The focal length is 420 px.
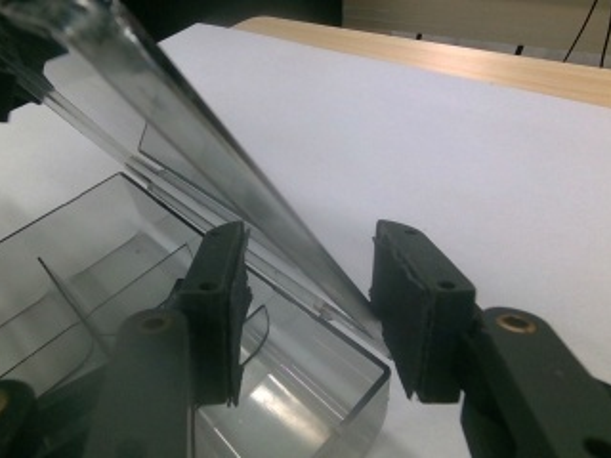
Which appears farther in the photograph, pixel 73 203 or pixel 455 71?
pixel 455 71

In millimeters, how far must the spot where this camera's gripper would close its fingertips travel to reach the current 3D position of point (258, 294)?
65

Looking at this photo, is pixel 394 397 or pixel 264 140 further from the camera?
pixel 264 140

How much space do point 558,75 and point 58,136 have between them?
44.6 centimetres

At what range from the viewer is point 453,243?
217 millimetres

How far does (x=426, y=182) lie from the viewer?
254 millimetres

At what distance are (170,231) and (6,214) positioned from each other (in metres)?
0.159

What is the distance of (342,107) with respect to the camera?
12.99 inches

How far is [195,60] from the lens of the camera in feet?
1.474

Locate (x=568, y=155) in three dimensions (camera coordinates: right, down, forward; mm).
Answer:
(154, -44, 256)

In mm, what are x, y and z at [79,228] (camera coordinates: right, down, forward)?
(-124, -1, 218)

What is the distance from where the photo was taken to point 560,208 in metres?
0.226

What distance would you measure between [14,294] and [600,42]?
4.734ft

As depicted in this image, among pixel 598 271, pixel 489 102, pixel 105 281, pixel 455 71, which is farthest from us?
pixel 455 71

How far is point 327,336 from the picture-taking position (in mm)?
149

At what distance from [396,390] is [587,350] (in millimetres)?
76

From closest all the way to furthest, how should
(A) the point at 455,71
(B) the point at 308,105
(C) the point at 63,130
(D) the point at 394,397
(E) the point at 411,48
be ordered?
(D) the point at 394,397, (B) the point at 308,105, (C) the point at 63,130, (A) the point at 455,71, (E) the point at 411,48

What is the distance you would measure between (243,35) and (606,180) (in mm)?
397

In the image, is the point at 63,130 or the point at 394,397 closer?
the point at 394,397

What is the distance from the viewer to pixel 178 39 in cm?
50.6

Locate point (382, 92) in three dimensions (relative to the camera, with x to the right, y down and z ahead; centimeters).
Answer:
(6.1, -11.0, 33.9)

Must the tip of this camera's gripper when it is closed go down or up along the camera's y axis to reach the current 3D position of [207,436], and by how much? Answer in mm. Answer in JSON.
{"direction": "down", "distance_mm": 73}

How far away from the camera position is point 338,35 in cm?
50.2

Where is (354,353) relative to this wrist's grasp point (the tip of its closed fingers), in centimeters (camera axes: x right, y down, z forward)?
(1.6, 3.3, 2.6)

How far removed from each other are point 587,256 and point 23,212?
34.5 centimetres

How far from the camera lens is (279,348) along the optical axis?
182 millimetres

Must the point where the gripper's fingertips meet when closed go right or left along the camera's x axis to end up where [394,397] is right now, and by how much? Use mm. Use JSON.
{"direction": "right", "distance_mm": 34}
